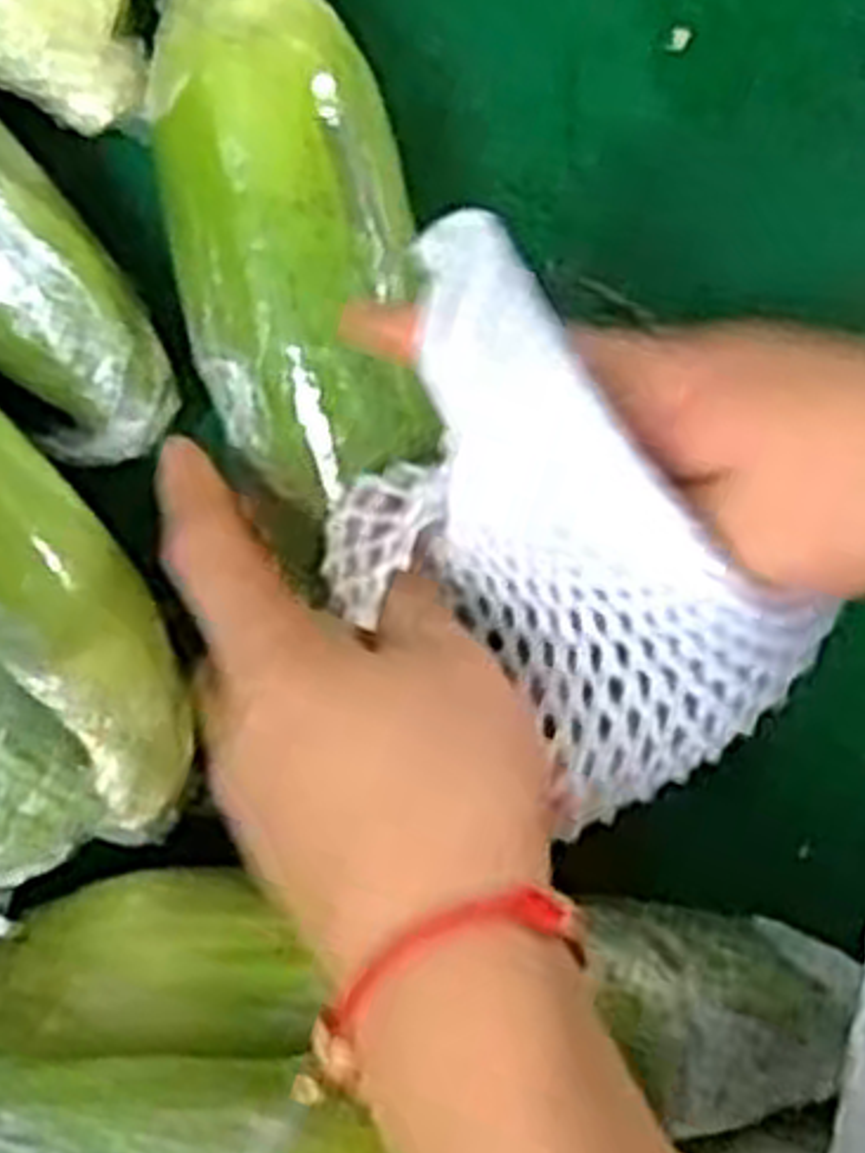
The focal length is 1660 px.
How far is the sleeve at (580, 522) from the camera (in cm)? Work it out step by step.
Opposite edges: (414, 242), (798, 681)
Physical size ≈ 12.6 cm
Size in pixels = √((798 - 414)² + (681 - 242)²) = 583 px
Depth = focal length · physical size / size in pixels = 1660 · 12.6 / 583 = 35.9 cm
